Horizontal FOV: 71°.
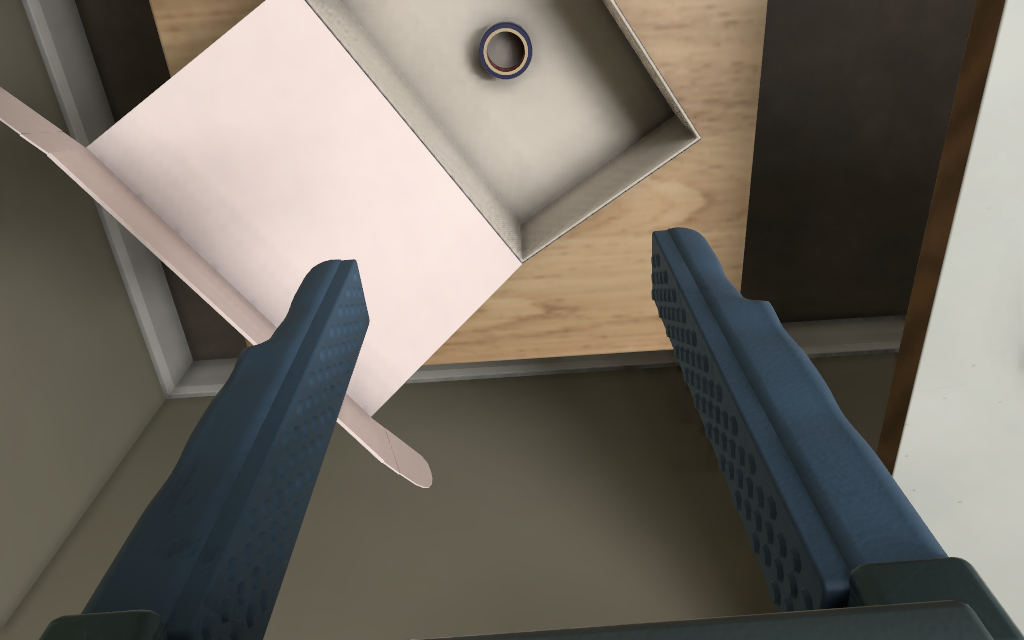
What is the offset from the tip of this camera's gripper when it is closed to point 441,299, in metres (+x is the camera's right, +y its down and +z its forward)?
(-0.046, -0.004, 0.317)

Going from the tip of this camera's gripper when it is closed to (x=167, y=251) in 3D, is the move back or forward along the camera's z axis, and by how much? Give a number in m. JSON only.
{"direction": "forward", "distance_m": 0.198}

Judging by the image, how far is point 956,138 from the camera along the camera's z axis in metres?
0.390

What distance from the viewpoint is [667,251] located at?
15.2 centimetres

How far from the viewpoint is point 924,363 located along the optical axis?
17.42 inches

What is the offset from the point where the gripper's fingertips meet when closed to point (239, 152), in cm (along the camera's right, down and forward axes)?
(-15.8, -8.8, 25.2)

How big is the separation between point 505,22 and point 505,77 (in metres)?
0.035

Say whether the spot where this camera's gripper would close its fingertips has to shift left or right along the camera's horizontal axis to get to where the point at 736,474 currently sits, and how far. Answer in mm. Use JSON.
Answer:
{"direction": "right", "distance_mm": 34}

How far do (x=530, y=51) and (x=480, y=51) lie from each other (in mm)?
34

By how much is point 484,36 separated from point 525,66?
0.110ft

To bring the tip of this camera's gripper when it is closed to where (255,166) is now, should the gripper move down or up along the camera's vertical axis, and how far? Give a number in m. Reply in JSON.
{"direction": "up", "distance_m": 0.081}

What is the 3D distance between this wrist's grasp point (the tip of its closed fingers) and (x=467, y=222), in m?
0.322

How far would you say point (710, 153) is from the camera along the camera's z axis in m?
0.541

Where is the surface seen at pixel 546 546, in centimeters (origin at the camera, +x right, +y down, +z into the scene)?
(4.3, 27.9, 88.9)

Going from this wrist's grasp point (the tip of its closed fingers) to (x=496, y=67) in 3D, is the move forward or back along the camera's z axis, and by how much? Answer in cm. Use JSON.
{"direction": "forward", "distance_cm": 32.9}

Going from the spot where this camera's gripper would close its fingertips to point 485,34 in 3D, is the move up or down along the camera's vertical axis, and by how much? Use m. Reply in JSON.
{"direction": "up", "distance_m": 0.180}

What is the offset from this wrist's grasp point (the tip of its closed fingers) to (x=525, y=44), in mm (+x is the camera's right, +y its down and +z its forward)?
(10, -175, 316)

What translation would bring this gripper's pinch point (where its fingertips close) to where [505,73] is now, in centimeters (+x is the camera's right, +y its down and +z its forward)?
(-0.3, -15.8, 32.4)

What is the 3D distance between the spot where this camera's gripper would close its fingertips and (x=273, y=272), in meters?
0.306

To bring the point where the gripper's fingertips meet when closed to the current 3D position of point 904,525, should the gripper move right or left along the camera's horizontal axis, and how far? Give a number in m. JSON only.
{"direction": "right", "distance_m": 0.045}
